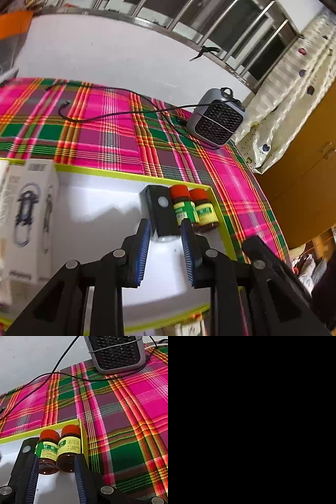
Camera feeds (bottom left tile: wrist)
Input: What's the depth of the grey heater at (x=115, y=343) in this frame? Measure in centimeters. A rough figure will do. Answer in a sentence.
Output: The image puts the grey heater at (x=115, y=343) at a depth of 31 centimeters.
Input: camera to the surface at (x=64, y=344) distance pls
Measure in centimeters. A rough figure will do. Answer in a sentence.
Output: The surface at (x=64, y=344) has a depth from the camera of 62 centimeters.
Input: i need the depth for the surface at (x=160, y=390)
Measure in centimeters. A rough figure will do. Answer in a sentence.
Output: The distance between the lens and the surface at (x=160, y=390) is 26 centimeters.
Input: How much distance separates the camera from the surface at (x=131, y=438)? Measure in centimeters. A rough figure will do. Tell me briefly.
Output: The surface at (x=131, y=438) sits 21 centimeters from the camera.
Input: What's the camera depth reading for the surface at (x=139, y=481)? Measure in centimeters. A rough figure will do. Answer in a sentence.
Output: In camera coordinates, the surface at (x=139, y=481) has a depth of 16 centimeters.
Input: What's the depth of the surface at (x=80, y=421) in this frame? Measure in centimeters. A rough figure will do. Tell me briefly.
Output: The depth of the surface at (x=80, y=421) is 21 centimeters.
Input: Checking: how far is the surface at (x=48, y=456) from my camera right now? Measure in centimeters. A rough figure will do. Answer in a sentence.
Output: From the viewpoint of this photo, the surface at (x=48, y=456) is 18 centimeters away.
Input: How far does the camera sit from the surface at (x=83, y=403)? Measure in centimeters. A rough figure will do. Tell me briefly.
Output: The depth of the surface at (x=83, y=403) is 31 centimeters.
